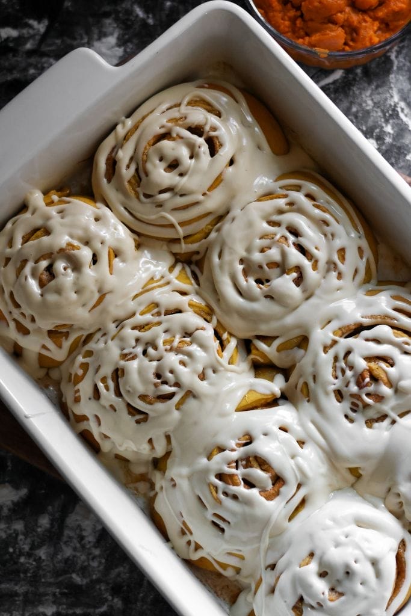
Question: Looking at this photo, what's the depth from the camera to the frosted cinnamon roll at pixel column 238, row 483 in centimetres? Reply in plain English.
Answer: The depth is 59.6cm.

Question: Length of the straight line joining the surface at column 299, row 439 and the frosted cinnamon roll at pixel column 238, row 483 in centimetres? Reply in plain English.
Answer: ~4.2cm

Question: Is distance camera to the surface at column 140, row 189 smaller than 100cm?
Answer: Yes.

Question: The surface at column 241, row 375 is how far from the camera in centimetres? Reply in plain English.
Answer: Its depth is about 62.2cm.

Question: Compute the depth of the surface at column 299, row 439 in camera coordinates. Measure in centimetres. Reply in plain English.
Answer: Roughly 60.7cm from the viewpoint.

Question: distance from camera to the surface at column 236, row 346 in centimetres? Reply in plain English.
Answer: The camera is 62.8cm from the surface at column 236, row 346.

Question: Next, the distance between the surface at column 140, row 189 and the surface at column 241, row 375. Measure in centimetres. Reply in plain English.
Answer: ~11.8cm

